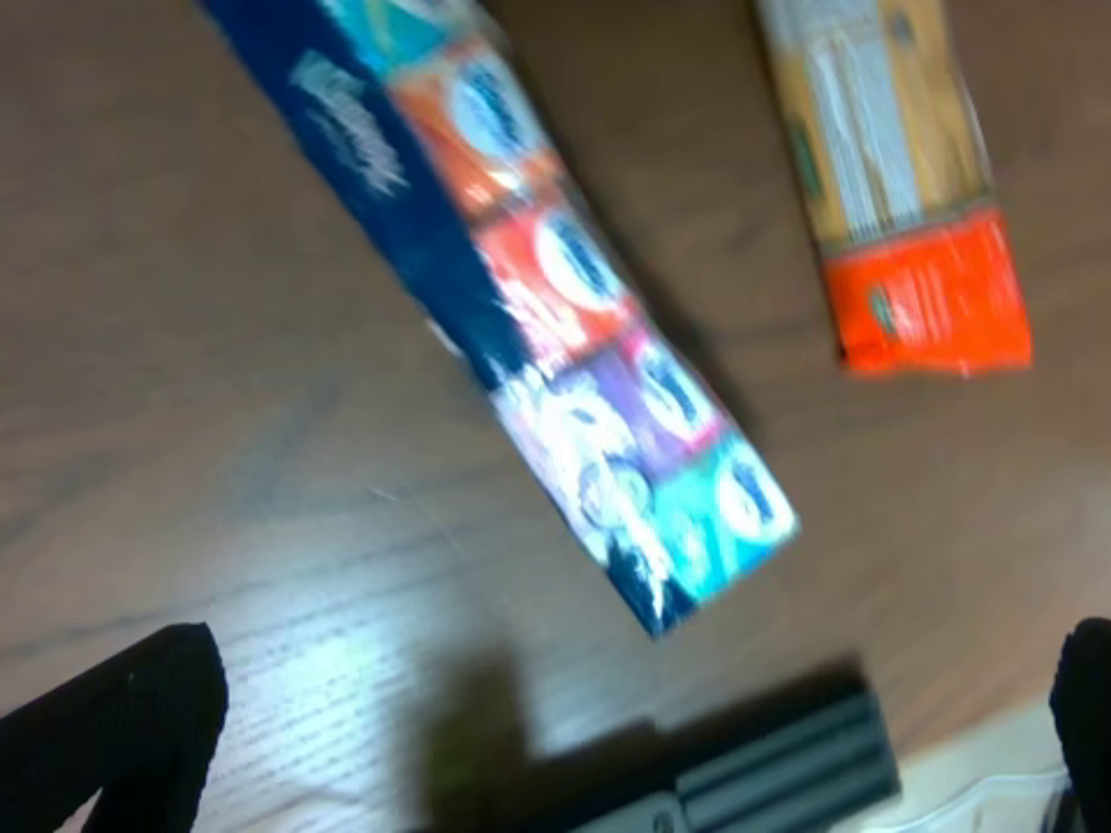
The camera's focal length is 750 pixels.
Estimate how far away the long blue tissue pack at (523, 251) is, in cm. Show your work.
Physical span: about 6.1 cm
Endpoints: (431, 317), (581, 210)
Span in pixels = sqrt((581 - 431)^2 + (317 - 210)^2) = 184 px
Distance = focal length * physical span / span in pixels = 750 * 6.1 / 184 = 24.9 cm
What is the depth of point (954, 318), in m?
0.31
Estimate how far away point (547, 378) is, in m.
0.25
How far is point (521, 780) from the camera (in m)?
0.33
